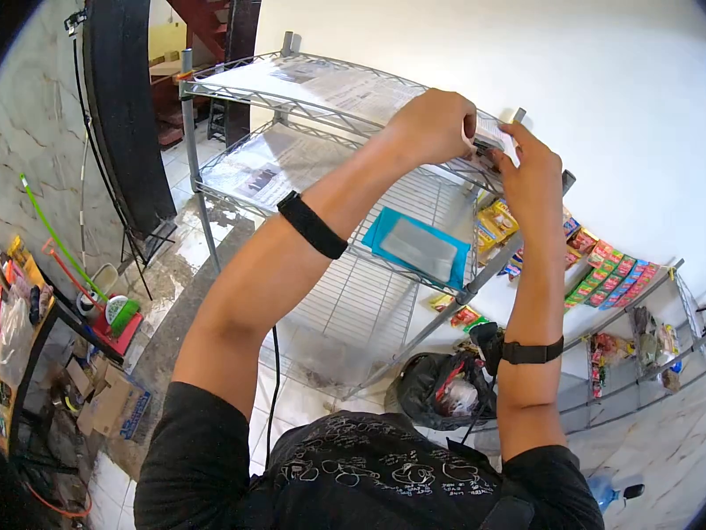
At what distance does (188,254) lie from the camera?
168.7cm

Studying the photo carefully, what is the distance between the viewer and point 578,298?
2.311 ft

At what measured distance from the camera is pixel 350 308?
815 millimetres

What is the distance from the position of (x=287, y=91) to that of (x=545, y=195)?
361mm

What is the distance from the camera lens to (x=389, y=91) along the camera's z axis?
1.350 feet

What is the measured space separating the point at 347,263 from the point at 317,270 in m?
0.661

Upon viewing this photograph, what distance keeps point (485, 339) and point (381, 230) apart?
0.841ft

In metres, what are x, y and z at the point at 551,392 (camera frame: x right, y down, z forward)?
(0.254, 0.170, 0.253)

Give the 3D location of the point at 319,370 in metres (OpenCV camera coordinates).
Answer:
(-0.167, 0.513, 1.249)

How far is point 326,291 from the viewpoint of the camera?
32.70 inches

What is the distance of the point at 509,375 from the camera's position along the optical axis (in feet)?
0.889

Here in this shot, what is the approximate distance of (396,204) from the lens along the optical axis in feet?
1.807

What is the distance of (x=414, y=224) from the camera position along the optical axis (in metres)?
0.496

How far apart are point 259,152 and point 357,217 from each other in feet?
1.462

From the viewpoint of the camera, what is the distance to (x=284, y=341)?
1127 mm

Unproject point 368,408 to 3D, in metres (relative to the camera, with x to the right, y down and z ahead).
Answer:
(0.075, 0.787, 1.338)

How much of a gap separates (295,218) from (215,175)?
0.375 metres
